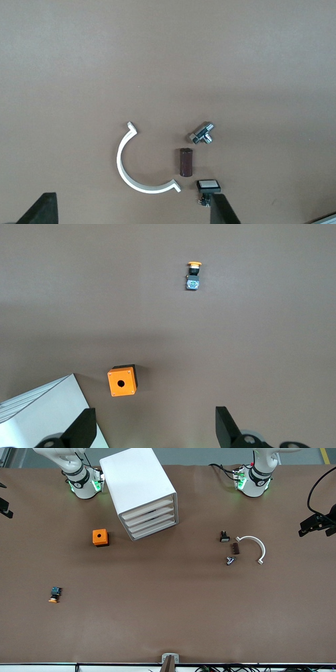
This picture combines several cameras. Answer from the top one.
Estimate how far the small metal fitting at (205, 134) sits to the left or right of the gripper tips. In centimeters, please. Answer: right: 13.5
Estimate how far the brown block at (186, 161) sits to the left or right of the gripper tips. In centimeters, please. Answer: right: 9.2
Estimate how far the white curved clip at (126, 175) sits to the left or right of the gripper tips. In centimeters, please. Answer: left: 4.6
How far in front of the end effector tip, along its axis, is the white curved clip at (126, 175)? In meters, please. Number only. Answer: 0.429
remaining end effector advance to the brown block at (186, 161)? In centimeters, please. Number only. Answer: 42.1
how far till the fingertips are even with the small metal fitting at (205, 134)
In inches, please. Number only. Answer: 16.7
